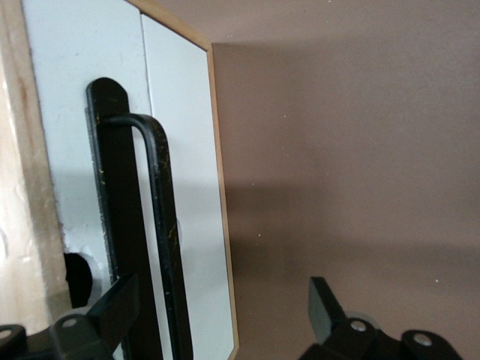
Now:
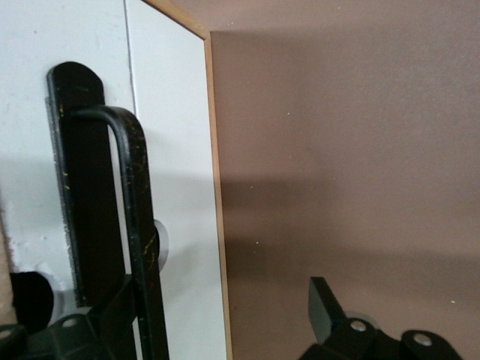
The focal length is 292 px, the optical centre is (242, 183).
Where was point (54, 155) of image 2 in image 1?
[92, 156]
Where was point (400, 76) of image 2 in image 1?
[383, 81]
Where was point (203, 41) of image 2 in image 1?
[206, 53]
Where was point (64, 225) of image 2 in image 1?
[101, 215]
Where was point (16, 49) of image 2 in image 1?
[64, 69]
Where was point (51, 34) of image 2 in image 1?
[88, 55]
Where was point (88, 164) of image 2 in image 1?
[118, 163]
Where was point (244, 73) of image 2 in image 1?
[243, 80]
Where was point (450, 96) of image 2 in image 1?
[427, 97]
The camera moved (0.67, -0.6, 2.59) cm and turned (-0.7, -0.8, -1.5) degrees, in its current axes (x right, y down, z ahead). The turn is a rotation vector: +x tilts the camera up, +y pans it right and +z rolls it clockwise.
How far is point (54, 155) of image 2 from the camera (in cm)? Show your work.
In image 1: (92, 156)
Lens distortion: small
Corrected for the turn = (92, 156) rotated by (0.7, 0.8, 1.5) degrees = (98, 149)
Shift in x = 98 - 54 = 44 px
Pixels from centre = 98 - 242 = -144 px
Depth = (focal length * move right - pixels from centre * move ahead) / shift = (292 * 0.67 - (-144) * 2.59) / 44 = (195.64 - (-372.96)) / 44 = 568.6 / 44 = 12.9 cm
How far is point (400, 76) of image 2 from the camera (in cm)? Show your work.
In image 1: (383, 81)
Lens distortion: small
Corrected for the turn = (383, 81) rotated by (0.7, 0.8, 1.5) degrees = (391, 80)
Shift in x = 391 - 400 = -9 px, too small to triangulate
Depth ≈ 22.4 cm
